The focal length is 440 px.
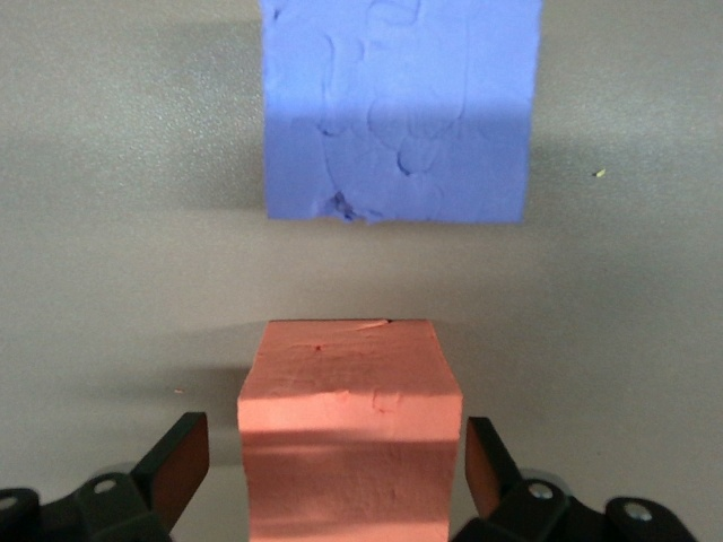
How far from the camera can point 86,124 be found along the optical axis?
5.86 inches

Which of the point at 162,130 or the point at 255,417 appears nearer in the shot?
the point at 255,417

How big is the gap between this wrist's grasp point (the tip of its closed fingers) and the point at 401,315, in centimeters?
5.3

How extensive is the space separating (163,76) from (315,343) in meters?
0.104

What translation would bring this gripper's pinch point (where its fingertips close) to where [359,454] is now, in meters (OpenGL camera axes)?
(0.009, 0.013, 0.043)

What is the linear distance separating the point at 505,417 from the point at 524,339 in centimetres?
3.6

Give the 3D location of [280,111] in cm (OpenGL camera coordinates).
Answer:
(-1.9, 3.6, -9.6)

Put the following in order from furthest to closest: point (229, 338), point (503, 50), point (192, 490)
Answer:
1. point (229, 338)
2. point (192, 490)
3. point (503, 50)

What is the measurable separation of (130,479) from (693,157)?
0.690ft

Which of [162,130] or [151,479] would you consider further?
[162,130]

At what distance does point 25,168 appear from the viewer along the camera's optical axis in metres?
0.151

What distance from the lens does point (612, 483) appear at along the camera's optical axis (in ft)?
0.653

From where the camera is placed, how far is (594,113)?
0.156m

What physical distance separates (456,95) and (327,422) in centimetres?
8.8

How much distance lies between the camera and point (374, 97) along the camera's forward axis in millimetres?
97

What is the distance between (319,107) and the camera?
3.79 inches

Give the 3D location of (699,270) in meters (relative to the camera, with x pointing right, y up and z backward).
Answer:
(0.134, 0.002, -0.173)

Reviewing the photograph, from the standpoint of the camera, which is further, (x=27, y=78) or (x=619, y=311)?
(x=619, y=311)

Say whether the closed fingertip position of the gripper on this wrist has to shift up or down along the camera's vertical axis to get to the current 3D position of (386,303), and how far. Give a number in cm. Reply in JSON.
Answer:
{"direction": "up", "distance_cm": 5.2}

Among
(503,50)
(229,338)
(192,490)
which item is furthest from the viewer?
(229,338)

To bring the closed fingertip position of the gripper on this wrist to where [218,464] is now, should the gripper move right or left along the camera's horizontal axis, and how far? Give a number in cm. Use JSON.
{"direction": "left", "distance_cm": 5.3}

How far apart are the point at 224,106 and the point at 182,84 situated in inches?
0.60

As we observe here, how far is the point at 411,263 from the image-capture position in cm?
16.7

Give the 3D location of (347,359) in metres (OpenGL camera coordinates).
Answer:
(-0.006, -0.027, -0.140)

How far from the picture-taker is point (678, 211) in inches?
6.56

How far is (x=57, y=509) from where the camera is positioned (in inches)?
4.00

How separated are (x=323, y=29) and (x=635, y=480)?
224 mm
